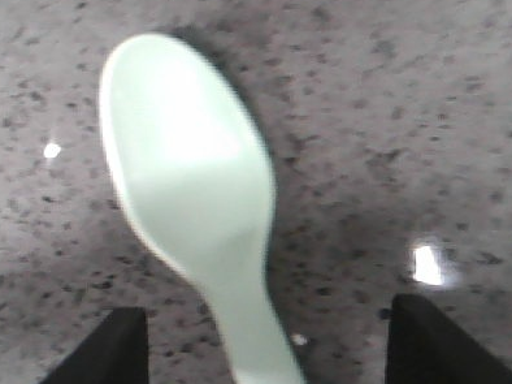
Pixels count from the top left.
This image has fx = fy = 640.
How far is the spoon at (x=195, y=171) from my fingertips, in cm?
3.8 centimetres

